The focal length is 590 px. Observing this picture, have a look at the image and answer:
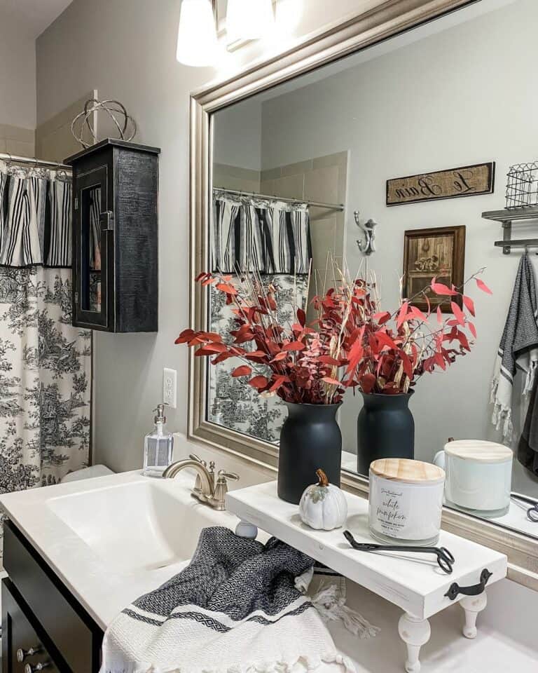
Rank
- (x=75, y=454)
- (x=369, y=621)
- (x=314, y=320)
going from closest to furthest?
1. (x=369, y=621)
2. (x=314, y=320)
3. (x=75, y=454)

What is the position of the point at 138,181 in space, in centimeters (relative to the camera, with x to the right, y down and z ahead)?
(-41, -48, 183)

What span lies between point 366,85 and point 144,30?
1.05 m

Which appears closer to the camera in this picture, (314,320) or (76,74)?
(314,320)

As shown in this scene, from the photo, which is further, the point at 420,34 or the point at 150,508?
the point at 150,508

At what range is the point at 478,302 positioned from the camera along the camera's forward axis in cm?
101

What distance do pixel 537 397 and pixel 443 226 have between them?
0.34 m

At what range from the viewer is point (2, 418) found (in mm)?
2133

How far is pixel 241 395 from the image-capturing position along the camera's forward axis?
1573mm

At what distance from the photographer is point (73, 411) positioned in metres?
2.30

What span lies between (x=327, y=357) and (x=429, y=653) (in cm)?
47

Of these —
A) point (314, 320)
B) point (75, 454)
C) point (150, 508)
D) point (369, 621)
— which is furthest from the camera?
point (75, 454)

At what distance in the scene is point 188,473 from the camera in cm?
171

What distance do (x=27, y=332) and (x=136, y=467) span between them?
0.64 m

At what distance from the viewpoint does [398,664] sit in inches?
33.1

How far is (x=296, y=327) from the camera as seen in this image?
104 cm

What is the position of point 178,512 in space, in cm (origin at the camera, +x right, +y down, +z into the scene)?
(-23, 45, 148)

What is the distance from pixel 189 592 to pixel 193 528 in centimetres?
49

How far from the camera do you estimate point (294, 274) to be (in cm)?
136

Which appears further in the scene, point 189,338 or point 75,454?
point 75,454

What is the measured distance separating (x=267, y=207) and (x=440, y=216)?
0.53m

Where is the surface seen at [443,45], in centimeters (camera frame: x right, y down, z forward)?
(31, -51, 104)

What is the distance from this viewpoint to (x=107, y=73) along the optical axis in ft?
7.10
